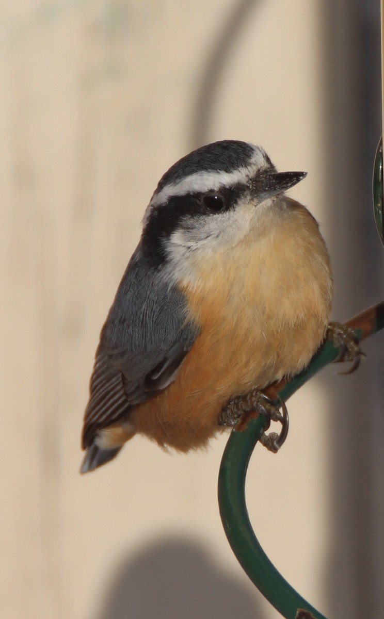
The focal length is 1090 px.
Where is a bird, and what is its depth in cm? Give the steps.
Position in the image: (207, 303)
Edge pixels: (85, 471), (276, 171)
Apparent size = √((276 - 85)² + (471 - 171)²) = 356 px
Actual size ≈ 8.6 cm
Depth = focal length · actual size / apparent size = 1090 · 8.6 / 356 = 26.3 cm
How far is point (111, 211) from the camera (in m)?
0.349
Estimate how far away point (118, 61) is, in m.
0.344
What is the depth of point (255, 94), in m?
0.351
